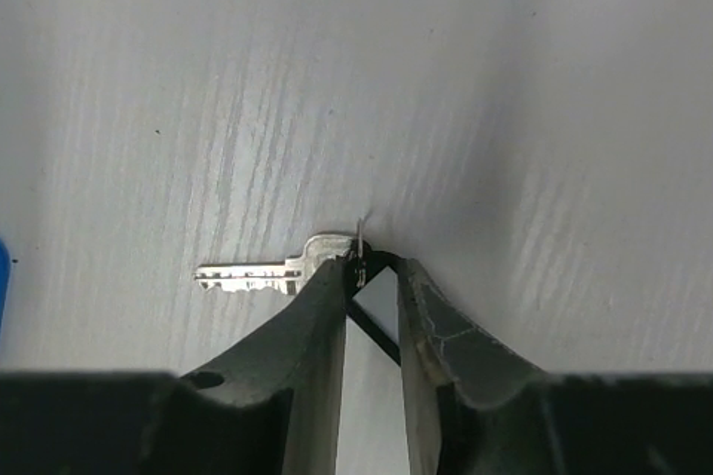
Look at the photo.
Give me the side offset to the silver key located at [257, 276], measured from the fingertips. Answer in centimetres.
left: 3.2 centimetres
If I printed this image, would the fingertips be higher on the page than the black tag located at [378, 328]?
yes
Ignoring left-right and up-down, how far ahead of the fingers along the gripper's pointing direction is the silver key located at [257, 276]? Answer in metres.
0.007 metres
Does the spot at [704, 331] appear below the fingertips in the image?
yes
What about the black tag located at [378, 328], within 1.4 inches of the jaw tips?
yes
